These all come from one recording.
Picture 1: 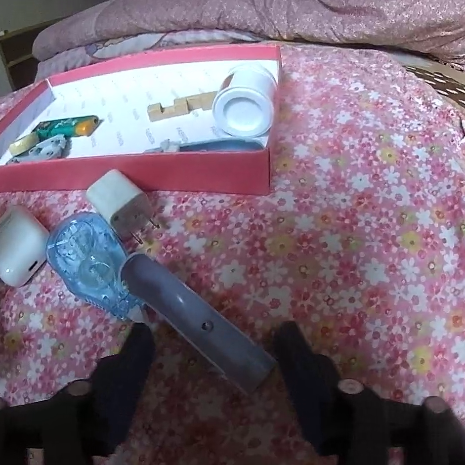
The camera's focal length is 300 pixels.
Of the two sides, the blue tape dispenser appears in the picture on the left.
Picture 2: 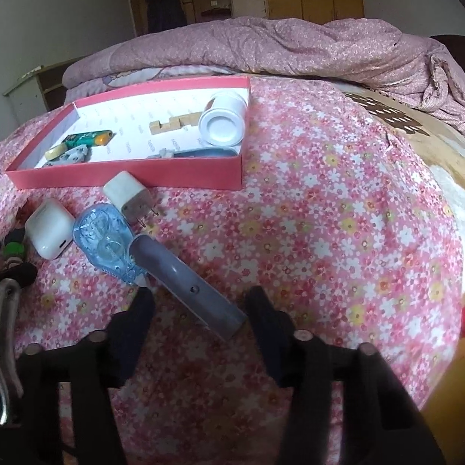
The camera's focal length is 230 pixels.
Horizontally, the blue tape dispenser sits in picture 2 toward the left.
